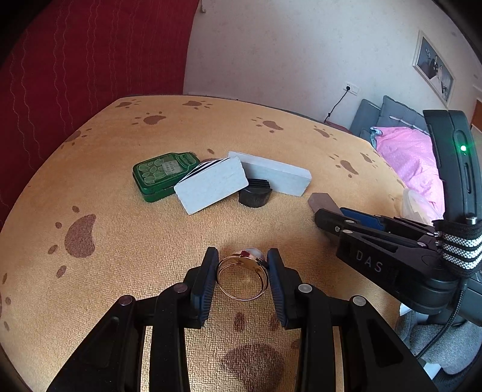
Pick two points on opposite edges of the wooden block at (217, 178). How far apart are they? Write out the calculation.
Real size ≈ 5.9 cm
Endpoints: (178, 198), (242, 166)
Size in the image = √((242 − 178)² + (198 − 166)²) = 72 px
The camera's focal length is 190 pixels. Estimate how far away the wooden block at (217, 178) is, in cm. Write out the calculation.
Distance from the camera = focal length × real size ÷ size in the image = 190 × 5.9 ÷ 72 = 15.6 cm
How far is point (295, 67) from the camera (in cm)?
113.1
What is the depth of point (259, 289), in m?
0.12
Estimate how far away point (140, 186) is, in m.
0.14
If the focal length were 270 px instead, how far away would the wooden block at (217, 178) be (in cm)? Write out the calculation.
Distance from the camera = focal length × real size ÷ size in the image = 270 × 5.9 ÷ 72 = 22.1 cm
